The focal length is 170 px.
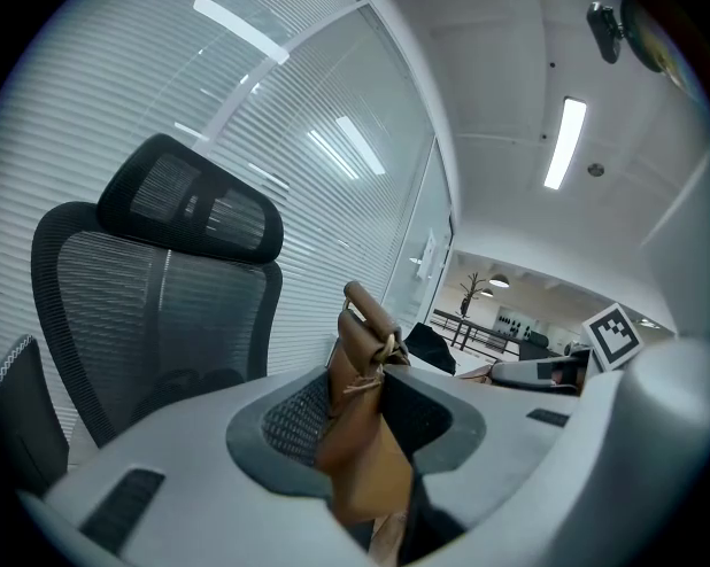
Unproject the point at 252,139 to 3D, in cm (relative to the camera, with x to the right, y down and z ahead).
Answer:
(-25.4, -35.8, 31.7)

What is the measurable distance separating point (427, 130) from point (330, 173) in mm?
1076

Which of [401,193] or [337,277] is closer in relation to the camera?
[337,277]

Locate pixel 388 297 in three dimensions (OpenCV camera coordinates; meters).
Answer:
(0.231, 0.099, 1.168)

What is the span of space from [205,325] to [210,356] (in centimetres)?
7.0

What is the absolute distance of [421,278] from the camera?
162.5 centimetres

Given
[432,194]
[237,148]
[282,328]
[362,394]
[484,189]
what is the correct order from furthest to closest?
1. [484,189]
2. [432,194]
3. [282,328]
4. [237,148]
5. [362,394]

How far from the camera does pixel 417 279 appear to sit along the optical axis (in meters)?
1.553

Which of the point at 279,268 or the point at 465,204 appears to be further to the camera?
the point at 465,204

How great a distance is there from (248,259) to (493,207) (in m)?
3.456

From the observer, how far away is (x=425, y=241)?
56.91 inches

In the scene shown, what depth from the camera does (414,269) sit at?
1.395m

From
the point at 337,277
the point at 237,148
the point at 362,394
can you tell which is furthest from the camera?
the point at 337,277

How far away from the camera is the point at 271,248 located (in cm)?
37.9

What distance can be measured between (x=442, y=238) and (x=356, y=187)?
167.7cm

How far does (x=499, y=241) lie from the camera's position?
7.523 feet

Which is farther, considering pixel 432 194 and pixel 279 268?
pixel 432 194

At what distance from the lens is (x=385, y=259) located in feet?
3.241

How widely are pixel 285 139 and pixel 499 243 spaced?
3.166m

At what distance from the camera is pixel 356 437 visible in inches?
3.42

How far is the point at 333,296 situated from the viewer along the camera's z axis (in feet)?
2.425

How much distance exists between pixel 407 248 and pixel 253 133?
3.504 ft

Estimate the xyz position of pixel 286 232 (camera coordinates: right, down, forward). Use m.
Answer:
(-0.204, -0.153, 0.487)
